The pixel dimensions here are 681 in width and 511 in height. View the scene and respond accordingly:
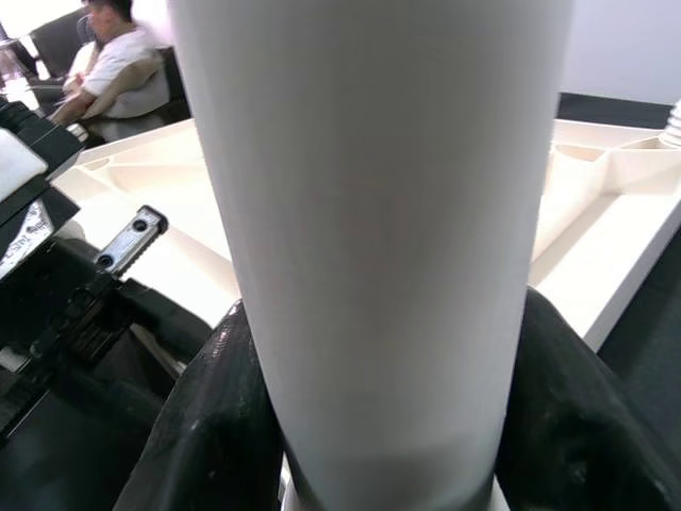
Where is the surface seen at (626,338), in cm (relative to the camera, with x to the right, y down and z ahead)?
(17.1, 5.1, 25.6)

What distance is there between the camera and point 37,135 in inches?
5.14

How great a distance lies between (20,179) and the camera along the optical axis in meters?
0.123

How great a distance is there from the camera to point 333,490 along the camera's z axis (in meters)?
0.061

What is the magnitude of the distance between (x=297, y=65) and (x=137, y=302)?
15.2cm

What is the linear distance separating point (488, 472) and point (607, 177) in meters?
0.322

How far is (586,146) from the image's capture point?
1.062 ft

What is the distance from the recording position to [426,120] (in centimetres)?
4.4

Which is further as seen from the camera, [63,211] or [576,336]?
[63,211]

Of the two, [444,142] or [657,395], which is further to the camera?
[657,395]

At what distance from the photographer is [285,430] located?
0.061m

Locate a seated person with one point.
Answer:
(112, 64)

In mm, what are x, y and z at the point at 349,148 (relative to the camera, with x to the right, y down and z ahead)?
(1, -11, 45)

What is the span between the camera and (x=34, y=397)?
0.166 m

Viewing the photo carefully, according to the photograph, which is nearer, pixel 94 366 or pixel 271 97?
pixel 271 97

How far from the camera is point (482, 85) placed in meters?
0.044

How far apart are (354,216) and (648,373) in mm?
257

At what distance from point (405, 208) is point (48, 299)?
0.148 metres
